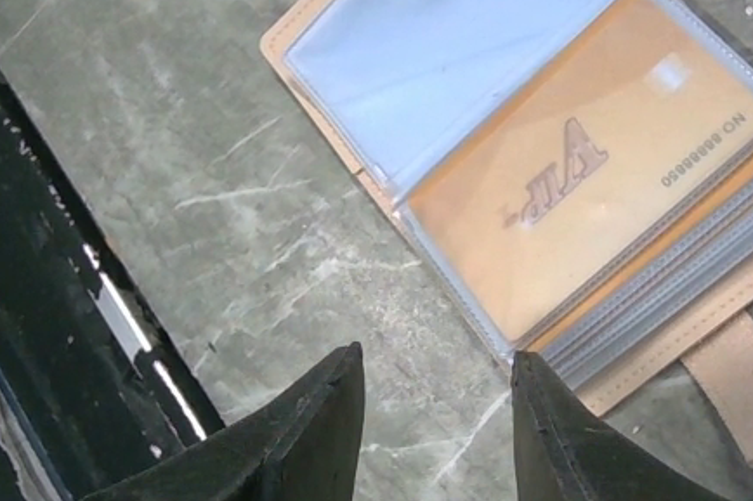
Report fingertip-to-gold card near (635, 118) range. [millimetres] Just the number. 88
